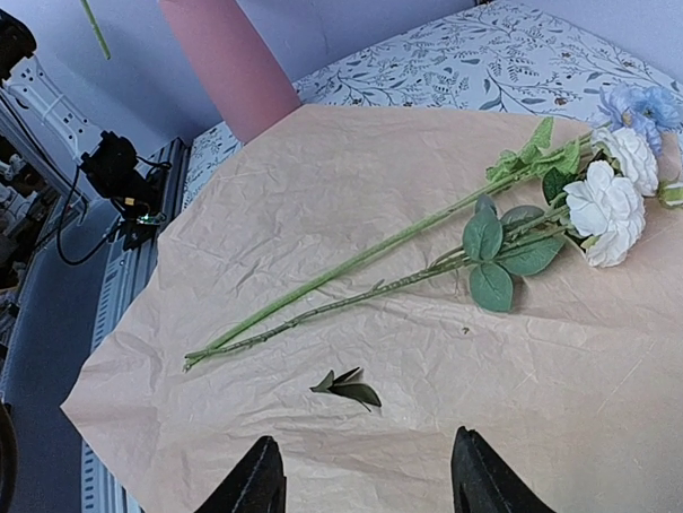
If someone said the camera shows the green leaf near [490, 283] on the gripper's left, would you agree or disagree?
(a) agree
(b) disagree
(b) disagree
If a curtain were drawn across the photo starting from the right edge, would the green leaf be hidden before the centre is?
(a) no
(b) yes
(b) yes
